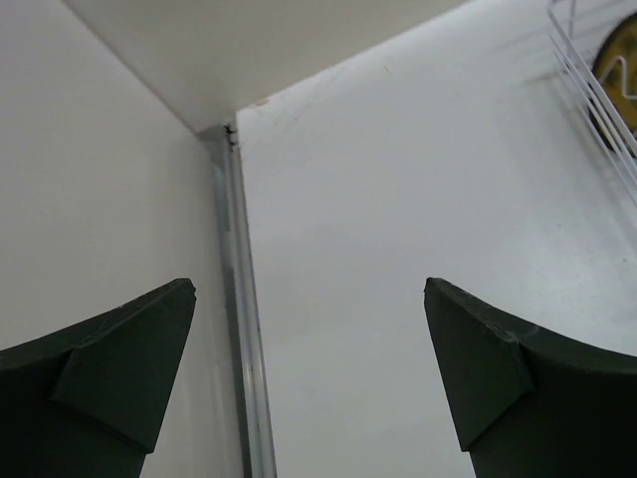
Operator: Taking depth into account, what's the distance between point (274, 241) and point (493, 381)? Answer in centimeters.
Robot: 53.1 cm.
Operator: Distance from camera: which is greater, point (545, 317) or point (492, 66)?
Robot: Point (492, 66).
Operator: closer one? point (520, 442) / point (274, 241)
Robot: Point (520, 442).
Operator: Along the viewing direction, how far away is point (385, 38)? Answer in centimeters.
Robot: 66.9 cm.
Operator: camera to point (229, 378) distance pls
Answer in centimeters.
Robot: 59.6 cm.
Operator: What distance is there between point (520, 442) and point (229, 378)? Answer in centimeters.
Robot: 57.1 cm.
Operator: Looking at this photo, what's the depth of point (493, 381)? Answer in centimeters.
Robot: 9.2 cm.
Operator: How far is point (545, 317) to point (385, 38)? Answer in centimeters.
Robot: 51.7 cm.
